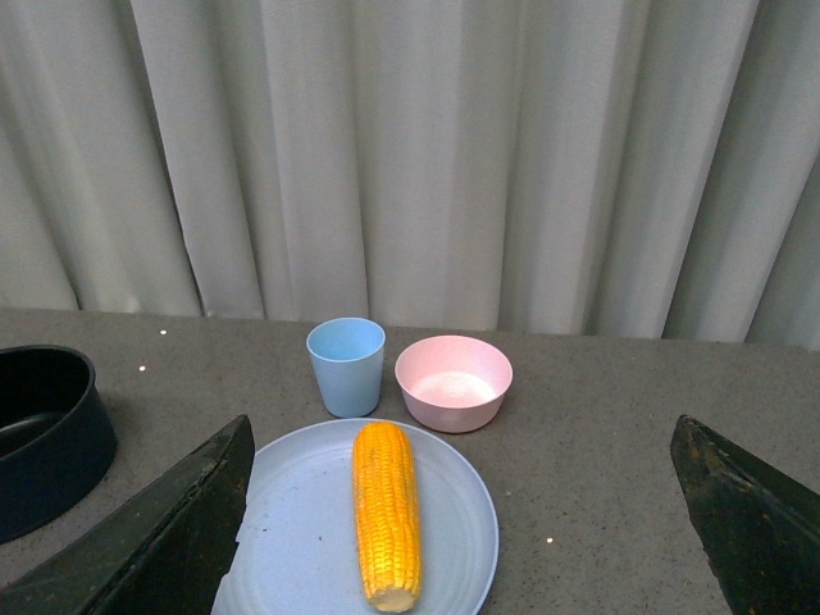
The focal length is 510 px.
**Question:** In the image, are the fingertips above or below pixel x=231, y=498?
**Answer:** above

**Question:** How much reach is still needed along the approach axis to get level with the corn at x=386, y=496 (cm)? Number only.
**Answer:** 18.6

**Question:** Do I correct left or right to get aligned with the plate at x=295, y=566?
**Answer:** left

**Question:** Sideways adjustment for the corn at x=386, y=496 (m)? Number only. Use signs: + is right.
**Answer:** -0.027

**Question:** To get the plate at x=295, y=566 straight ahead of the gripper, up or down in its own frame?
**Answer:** down

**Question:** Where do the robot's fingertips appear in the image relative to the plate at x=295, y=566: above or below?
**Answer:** above

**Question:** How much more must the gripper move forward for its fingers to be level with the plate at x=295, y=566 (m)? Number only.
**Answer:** 0.159

